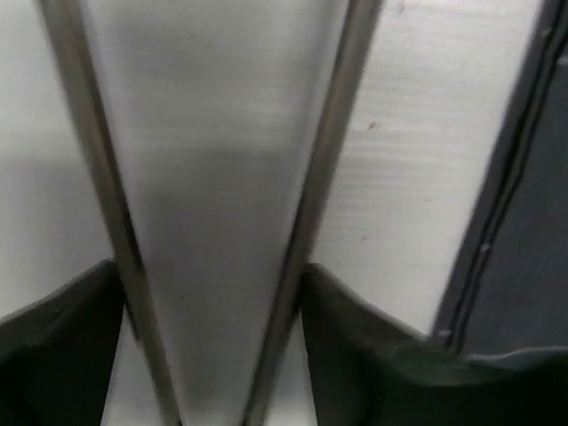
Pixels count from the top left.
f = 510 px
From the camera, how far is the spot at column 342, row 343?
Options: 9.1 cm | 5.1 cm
9.1 cm
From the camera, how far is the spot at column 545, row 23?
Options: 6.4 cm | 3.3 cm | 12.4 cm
12.4 cm
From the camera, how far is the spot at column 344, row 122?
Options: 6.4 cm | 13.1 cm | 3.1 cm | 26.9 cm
13.1 cm
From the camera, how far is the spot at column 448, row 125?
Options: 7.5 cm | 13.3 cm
13.3 cm
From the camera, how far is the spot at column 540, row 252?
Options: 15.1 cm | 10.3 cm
15.1 cm
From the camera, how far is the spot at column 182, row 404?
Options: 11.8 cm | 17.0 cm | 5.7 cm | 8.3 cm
17.0 cm
